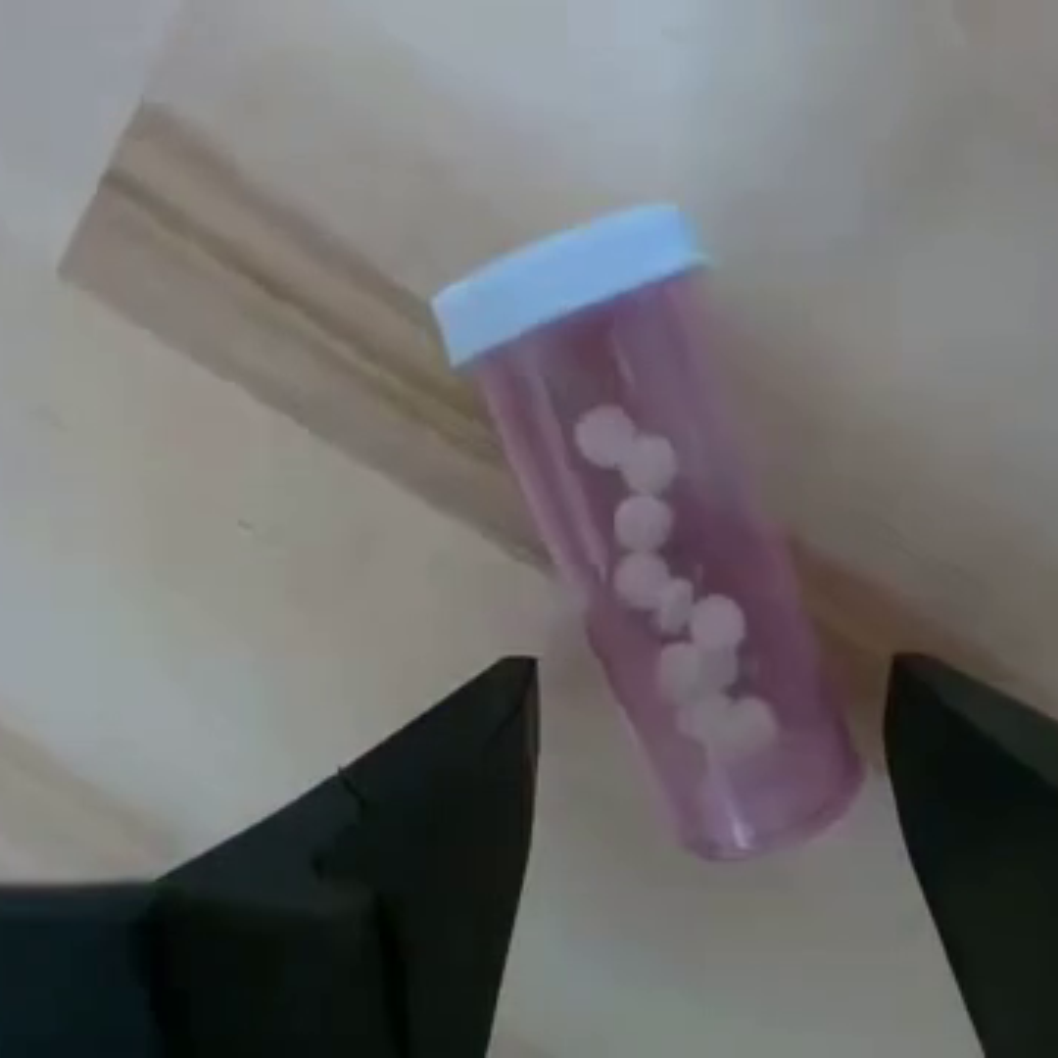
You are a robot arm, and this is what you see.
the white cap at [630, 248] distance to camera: 0.091 metres
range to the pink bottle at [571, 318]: 0.093 metres
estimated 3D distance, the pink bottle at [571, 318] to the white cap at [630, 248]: 0.009 metres
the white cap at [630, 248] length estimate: 0.026 metres
